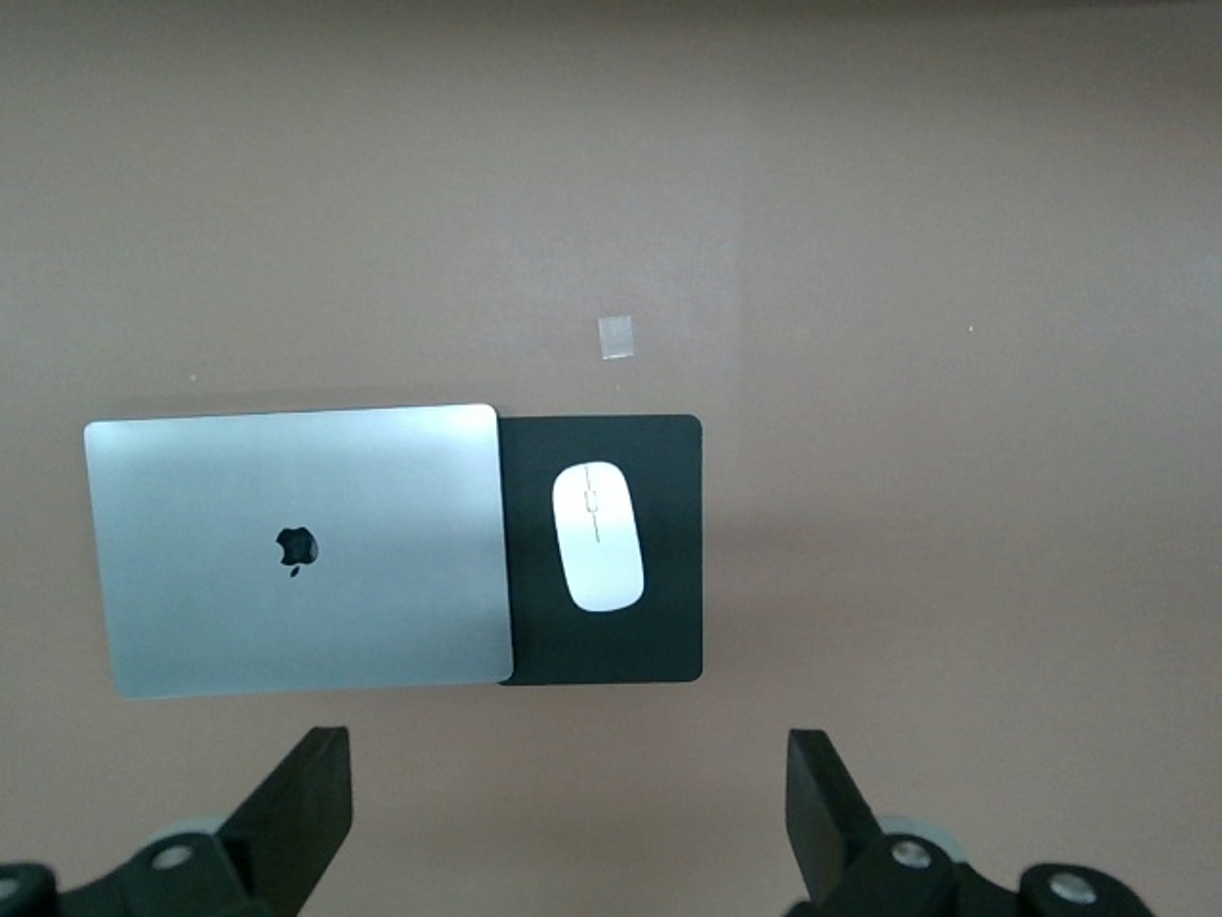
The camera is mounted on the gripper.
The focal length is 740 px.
> Say someone nudges the silver laptop straight toward the middle of the picture. Would it slide left or right?
right
> Turning the picture a quarter turn counterclockwise, is the silver laptop then below or above the mouse?
below
> Would a photo of the mouse taken from the same distance as one of the silver laptop show it larger?
no
> Would placing the mouse require less free space than placing the silver laptop?
yes
